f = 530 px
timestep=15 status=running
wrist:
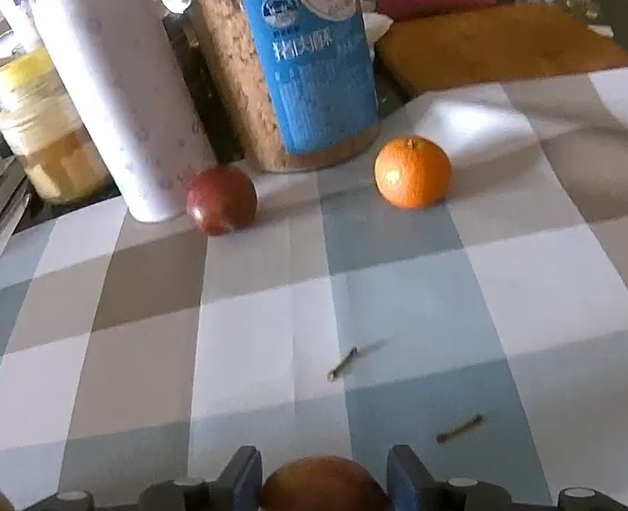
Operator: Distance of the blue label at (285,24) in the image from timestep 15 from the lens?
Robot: About 25.3 cm
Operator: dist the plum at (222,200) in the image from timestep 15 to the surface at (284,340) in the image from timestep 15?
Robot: About 8.5 cm
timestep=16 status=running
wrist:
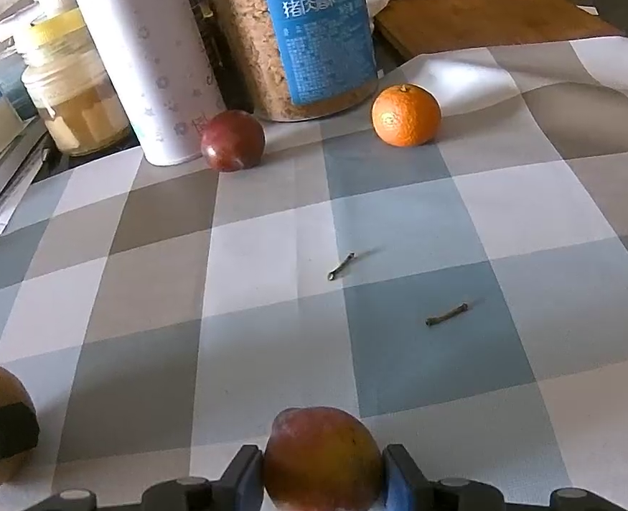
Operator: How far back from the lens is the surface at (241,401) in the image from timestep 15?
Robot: About 20.8 cm
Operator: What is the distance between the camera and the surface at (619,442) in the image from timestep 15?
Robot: About 15.6 cm
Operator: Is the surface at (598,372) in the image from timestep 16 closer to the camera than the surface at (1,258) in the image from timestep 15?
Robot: Yes
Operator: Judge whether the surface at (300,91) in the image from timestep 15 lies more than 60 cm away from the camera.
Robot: No
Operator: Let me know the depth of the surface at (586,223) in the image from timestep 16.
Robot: About 22.6 cm
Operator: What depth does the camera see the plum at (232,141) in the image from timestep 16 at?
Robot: About 29.9 cm
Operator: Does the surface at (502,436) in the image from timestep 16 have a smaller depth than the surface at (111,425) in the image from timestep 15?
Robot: Yes
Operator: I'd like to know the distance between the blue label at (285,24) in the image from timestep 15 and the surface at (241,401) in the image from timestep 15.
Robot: About 18.1 cm
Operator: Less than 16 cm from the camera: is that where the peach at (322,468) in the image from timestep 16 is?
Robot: Yes
